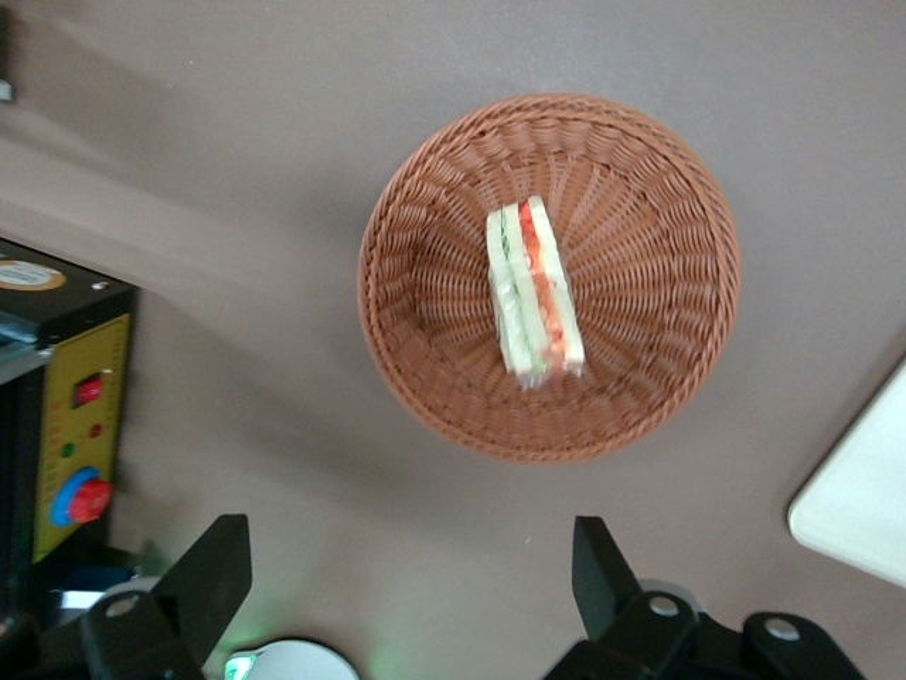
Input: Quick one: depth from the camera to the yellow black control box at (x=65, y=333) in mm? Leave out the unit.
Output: 434
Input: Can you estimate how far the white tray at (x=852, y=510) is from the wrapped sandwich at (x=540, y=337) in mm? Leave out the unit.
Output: 392
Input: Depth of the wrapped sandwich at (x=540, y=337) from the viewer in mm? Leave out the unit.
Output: 366
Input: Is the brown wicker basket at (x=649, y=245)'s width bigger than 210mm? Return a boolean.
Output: True
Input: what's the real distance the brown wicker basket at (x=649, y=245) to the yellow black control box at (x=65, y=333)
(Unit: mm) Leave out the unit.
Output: 473
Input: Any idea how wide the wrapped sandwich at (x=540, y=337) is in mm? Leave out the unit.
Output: 53
